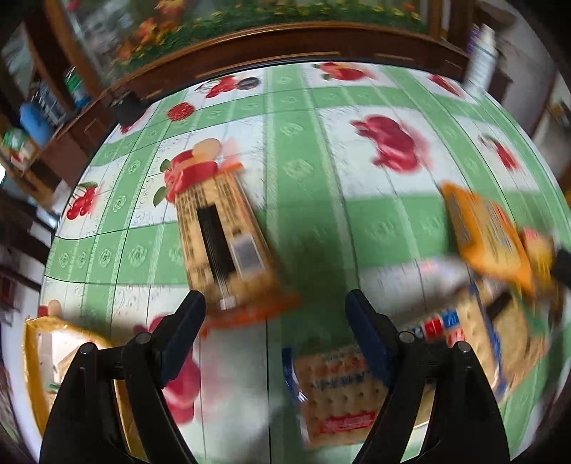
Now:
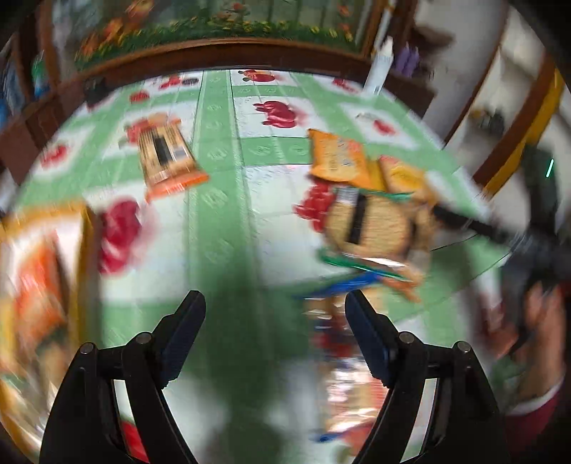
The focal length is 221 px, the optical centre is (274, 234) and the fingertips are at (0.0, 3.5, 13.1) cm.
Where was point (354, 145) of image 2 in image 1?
[501, 211]
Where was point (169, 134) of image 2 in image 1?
[224, 200]
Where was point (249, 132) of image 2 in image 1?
[357, 185]
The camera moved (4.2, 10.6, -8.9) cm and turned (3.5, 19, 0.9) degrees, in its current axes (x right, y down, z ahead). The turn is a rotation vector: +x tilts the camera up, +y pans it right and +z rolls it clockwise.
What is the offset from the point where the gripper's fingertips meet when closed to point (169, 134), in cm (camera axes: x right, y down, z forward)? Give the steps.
Same point in image 1: (224, 200)
Lens distortion: too large to triangulate
Estimated depth ≈ 22.5 cm
Right of the camera ≈ -12.6 cm
Down from the camera ≈ -12.0 cm
From the fingertips = (right, down, depth) - fingertips = (-12.6, -12.0, 22.5) - (0.0, 3.5, 13.1) = (-12.6, -15.5, 9.4) cm
Between the fingers? no
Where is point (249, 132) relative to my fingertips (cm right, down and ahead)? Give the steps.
Same point in image 1: (357, 185)
Lens distortion: too large to triangulate
Estimated depth ≈ 27.0 cm
Right of the camera ≈ -3.4 cm
Down from the camera ≈ -13.4 cm
From the fingertips = (right, down, depth) - fingertips = (-3.4, -13.4, 27.0) - (0.0, 3.5, 13.1) = (-3.4, -16.9, 13.9) cm
Between the fingers? no
